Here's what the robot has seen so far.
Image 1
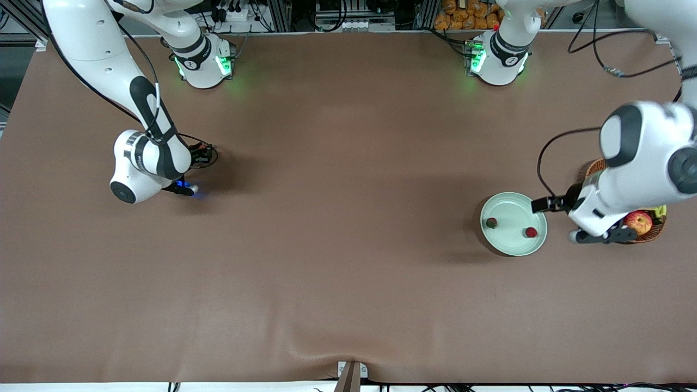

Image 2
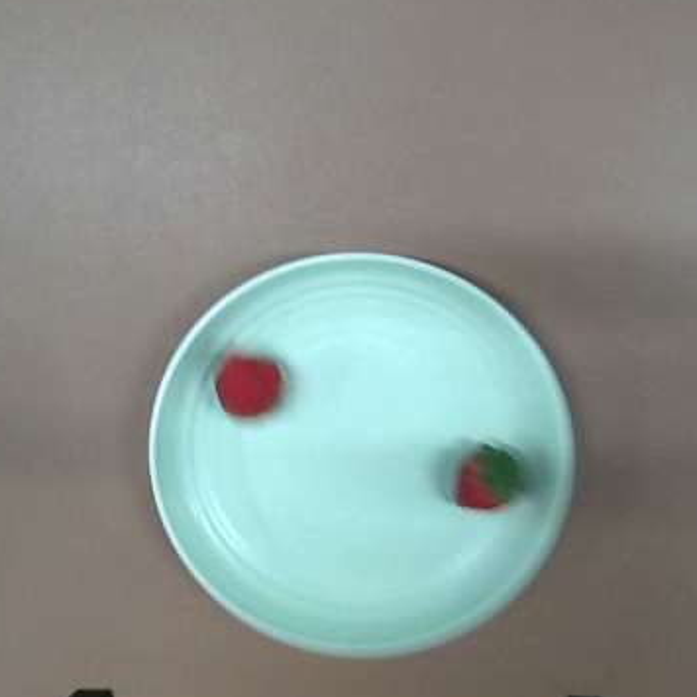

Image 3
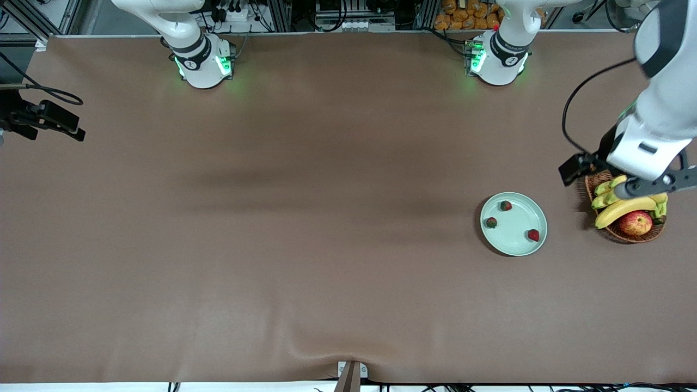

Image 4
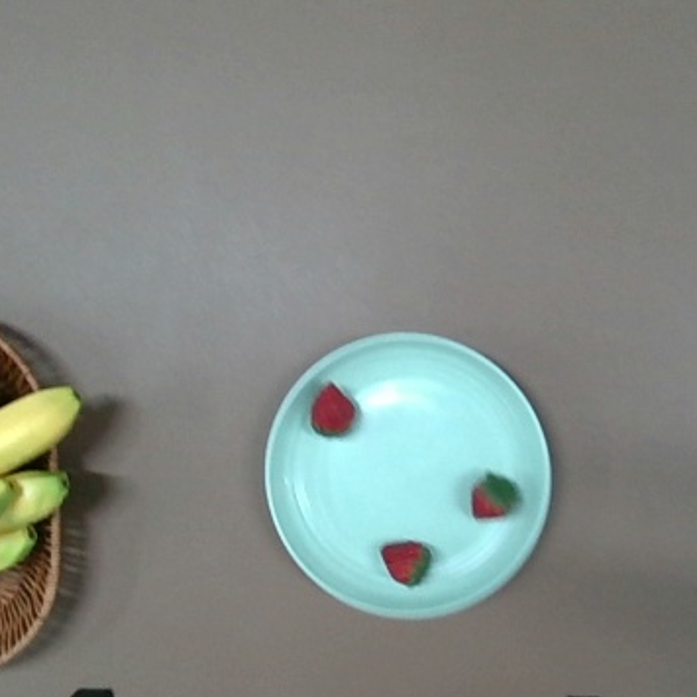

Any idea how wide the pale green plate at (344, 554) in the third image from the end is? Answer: 7.9 inches
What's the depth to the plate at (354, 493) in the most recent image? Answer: 21.7 inches
